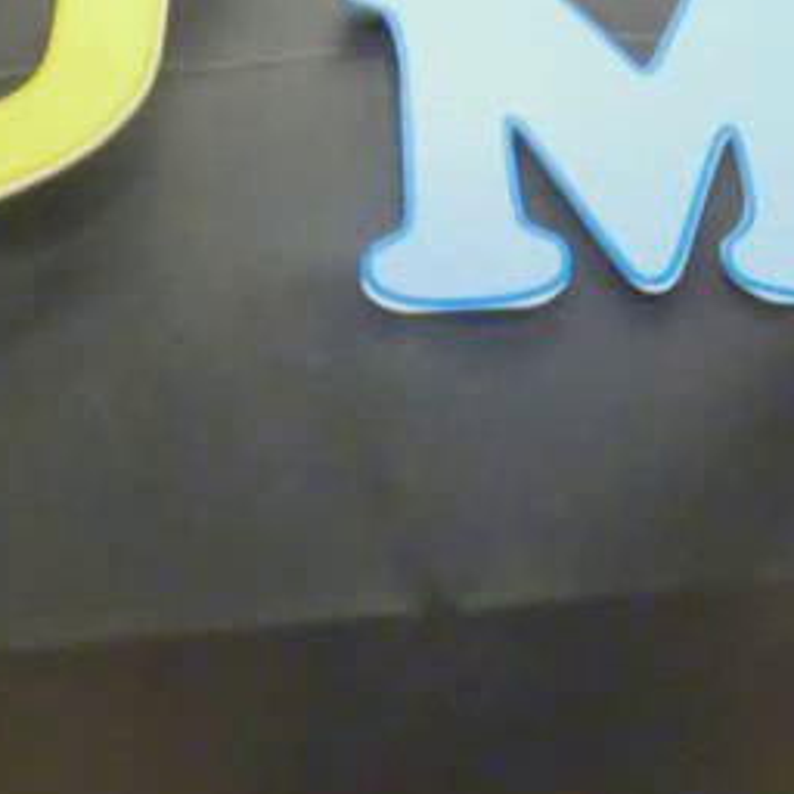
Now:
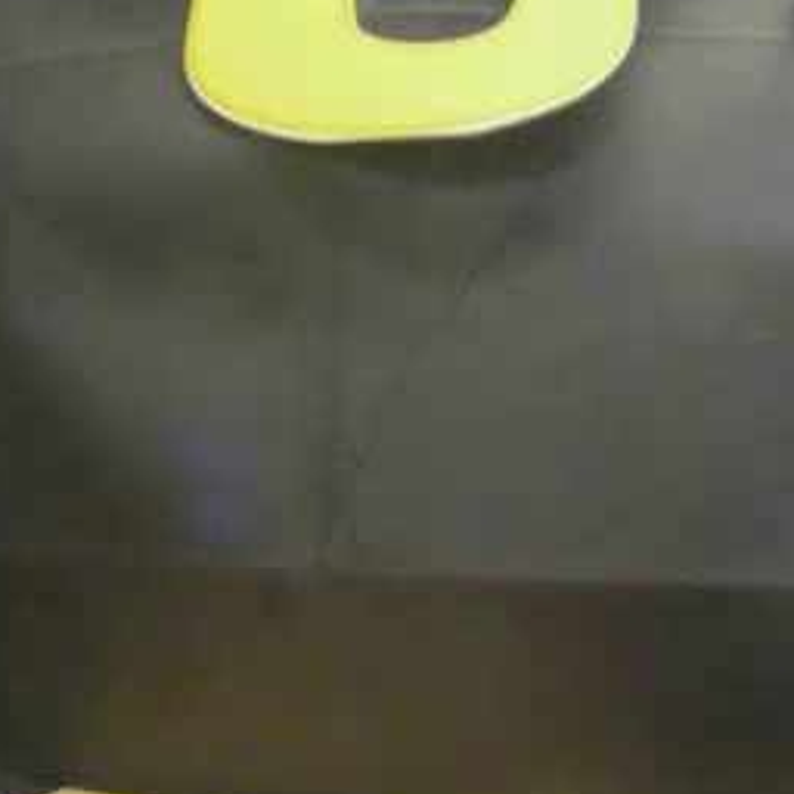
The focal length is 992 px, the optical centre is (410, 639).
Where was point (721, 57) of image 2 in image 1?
[263, 83]
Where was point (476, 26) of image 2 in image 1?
[7, 89]
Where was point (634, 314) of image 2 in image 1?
[155, 361]
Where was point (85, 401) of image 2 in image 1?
out of view
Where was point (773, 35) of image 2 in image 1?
[319, 53]
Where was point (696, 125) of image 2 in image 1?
[234, 157]
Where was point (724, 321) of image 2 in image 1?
[246, 355]
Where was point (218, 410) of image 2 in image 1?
out of view
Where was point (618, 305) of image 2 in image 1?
[140, 353]
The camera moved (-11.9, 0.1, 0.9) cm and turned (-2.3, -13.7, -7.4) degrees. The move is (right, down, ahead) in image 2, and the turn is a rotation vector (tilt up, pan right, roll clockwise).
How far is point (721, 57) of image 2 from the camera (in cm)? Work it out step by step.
Match in image 1: (263, 83)
Lens distortion: too large to triangulate
Estimated depth ≈ 50.8 cm
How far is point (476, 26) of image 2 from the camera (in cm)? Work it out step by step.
Match in image 1: (7, 89)
Lens distortion: too large to triangulate
Estimated depth ≈ 52.4 cm
